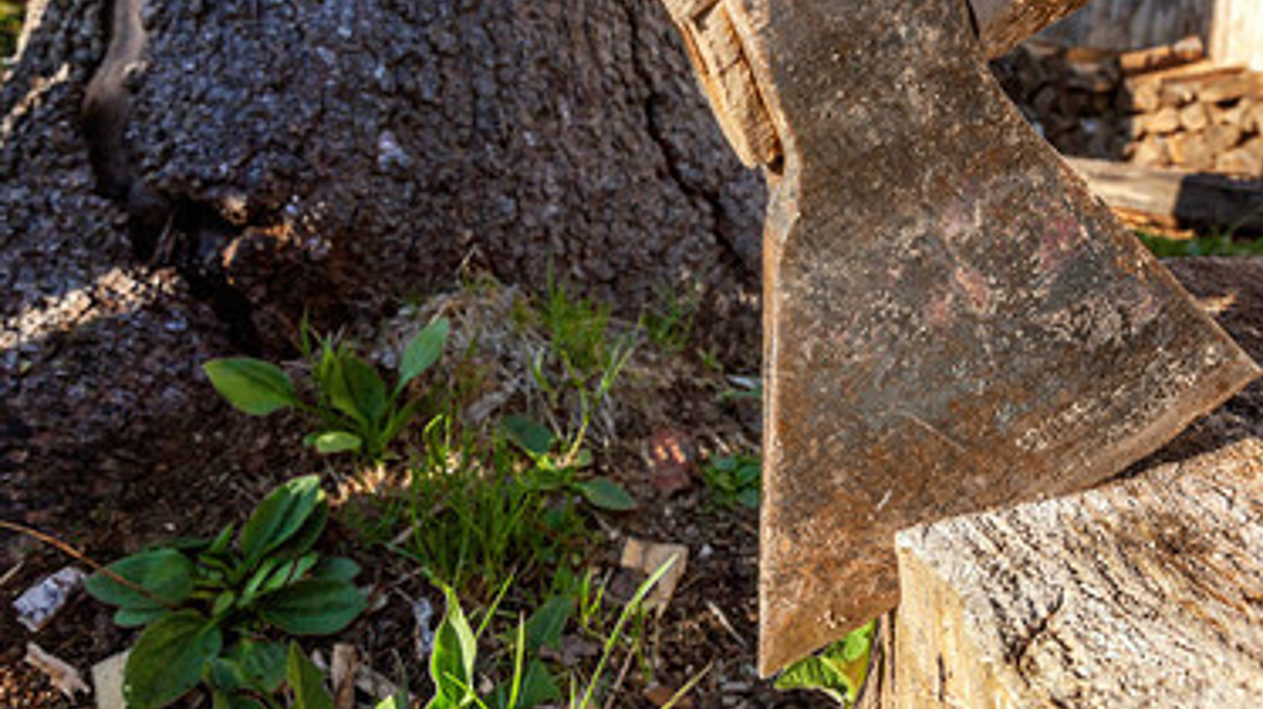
<question>Estimate, in the real 3D scene, the distance from the spot at pixel (207, 187) to the green leaf at (450, 676). Roughly is fine.</question>
<answer>36 centimetres</answer>
<question>whether the green leaf at (450, 676) is farther from the viewer than the green plant at (336, 389)</question>
<answer>no</answer>
<question>I'm checking: the spot at pixel (126, 612) further than 140 centimetres from the camera?</question>
<answer>no</answer>
<question>Length of the straight line joining the green plant at (336, 389) and the spot at pixel (8, 312)? Roughly is fine.</question>
<answer>18 centimetres</answer>
<question>does the spot at pixel (207, 187) sit closer to the lens than the spot at pixel (862, 275) does</question>
<answer>no</answer>
<question>Can you tell how far the spot at pixel (8, 312) is from the camera? Roughly is fine.</question>
<answer>67 centimetres</answer>
